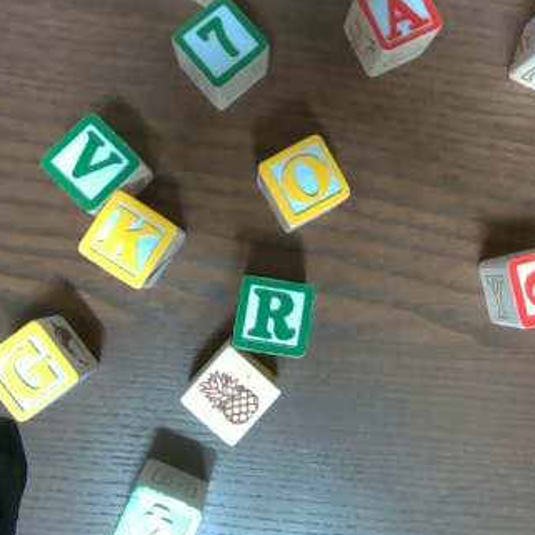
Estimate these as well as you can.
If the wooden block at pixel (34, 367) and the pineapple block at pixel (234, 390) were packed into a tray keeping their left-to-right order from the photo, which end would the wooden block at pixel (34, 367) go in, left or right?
left
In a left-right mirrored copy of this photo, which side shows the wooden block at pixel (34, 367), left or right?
right
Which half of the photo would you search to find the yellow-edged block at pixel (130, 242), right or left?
left
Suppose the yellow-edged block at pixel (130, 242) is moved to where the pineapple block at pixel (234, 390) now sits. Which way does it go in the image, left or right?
right
